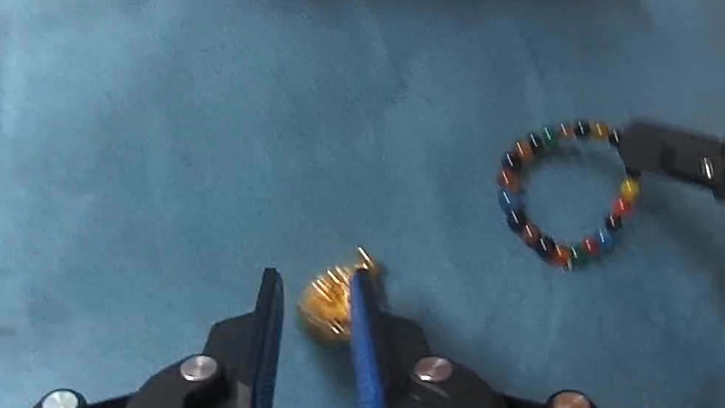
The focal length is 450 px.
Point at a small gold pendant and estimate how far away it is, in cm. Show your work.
Position in the image: (323, 307)
Endpoints: (314, 338), (360, 247)
Size in the image = sqrt((360 - 314)^2 + (338 - 247)^2) = 102 px
Physical size: about 3.2 cm
Depth = focal length * physical size / size in the image = 450 * 3.2 / 102 = 14.1 cm
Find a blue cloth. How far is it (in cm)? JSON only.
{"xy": [15, 154], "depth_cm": 12.9}
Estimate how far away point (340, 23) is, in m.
0.18
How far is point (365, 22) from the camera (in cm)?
18.0
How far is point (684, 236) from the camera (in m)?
0.18
